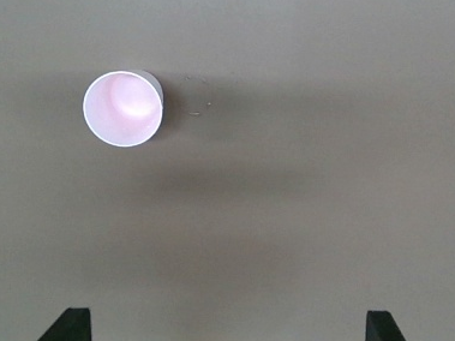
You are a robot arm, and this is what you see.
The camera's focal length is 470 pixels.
(1) How far should I advance the hand so its fingertips are level with the pink cup? No need to be exact.
Solution: 37 centimetres.
(2) What left-right and up-down translation of the end effector aligns it with the pink cup, leaving depth alone? No need to be exact.
Solution: Left: 14 centimetres; up: 8 centimetres.
